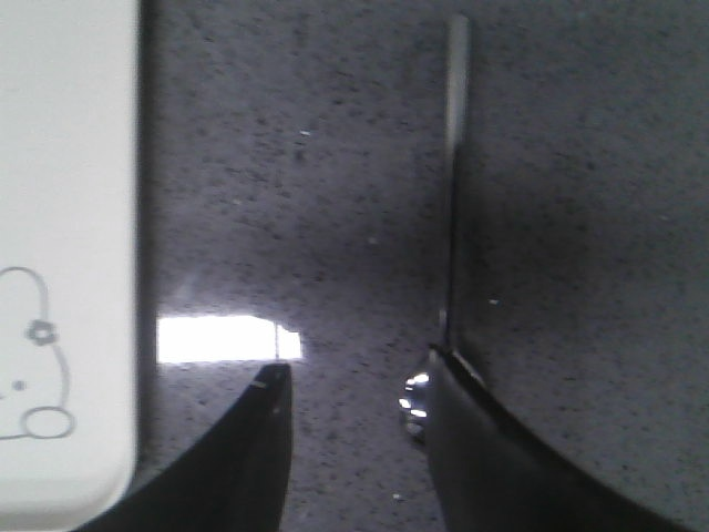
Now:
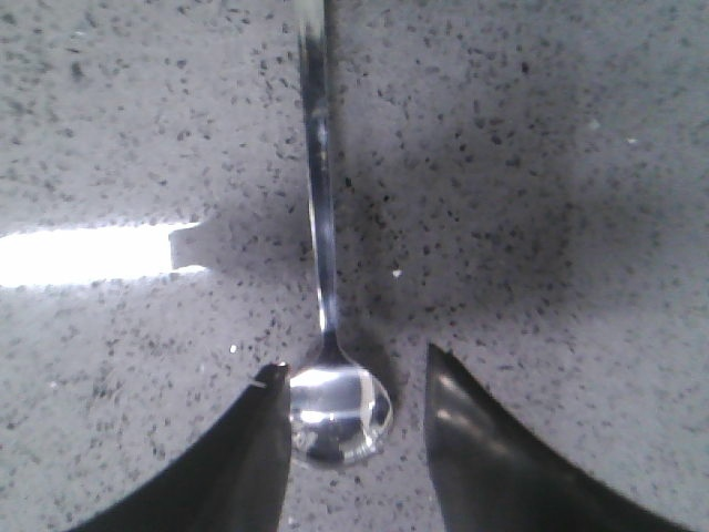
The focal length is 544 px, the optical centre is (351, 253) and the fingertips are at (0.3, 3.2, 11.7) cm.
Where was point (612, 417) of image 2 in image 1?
[649, 423]
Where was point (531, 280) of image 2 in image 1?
[591, 312]
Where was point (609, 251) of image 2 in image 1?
[647, 293]
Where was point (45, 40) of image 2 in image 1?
[282, 136]
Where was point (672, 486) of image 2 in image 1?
[698, 485]
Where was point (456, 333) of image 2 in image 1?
[535, 349]
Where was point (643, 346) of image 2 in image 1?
[672, 367]
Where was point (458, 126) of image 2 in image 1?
[542, 203]
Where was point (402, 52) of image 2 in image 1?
[509, 152]
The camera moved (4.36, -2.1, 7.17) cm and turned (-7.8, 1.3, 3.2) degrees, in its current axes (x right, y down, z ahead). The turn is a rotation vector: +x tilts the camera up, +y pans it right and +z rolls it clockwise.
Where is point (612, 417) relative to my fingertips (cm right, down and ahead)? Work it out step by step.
Same point in image 1: (649, 423)
Lens distortion: small
Corrected for the turn = (649, 423) rotated by (7.8, -1.3, -3.2) degrees = (631, 327)
Disparity in y = 327 - 417 = -90 px
Pixels from centre = 327 - 253 = 74 px
Depth = (focal length * move down - pixels from centre * move ahead) / disparity = (544 * (-2.1) - 74 * 7.17) / (-90) = (-1142.4 - 530.58) / (-90) = -1672.98 / (-90) = 18.6 cm
Right of the camera ≈ 8.8 cm
Down from the camera ≈ 5.5 cm
From the fingertips = (right, down, depth) - fingertips = (8.8, 5.5, 18.6) - (0.3, 3.2, 11.7) = (8.5, 2.3, 6.9) cm
Would the fingertips close on that exact spot? no
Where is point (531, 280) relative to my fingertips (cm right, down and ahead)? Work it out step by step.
Same point in image 1: (591, 312)
Lens distortion: small
Corrected for the turn = (591, 312) rotated by (7.8, -1.3, -3.2) degrees = (576, 225)
Disparity in y = 225 - 280 = -55 px
Pixels from centre = 225 - 253 = -28 px
Depth = (focal length * move down - pixels from centre * move ahead) / disparity = (544 * (-2.1) - (-28) * 7.17) / (-55) = (-1142.4 - (-200.76)) / (-55) = -941.64 / (-55) = 17.1 cm
Right of the camera = (x - centre x) * depth / focal length = (531 - 351) * 17.1 / 544 = 5.7 cm
Down from the camera = (y - centre y) * depth / focal length = (280 - 253) * 17.1 / 544 = 0.8 cm
From the fingertips = (right, down, depth) - fingertips = (5.7, 0.8, 17.1) - (0.3, 3.2, 11.7) = (5.4, -2.4, 5.4) cm
Would the fingertips close on that exact spot? no
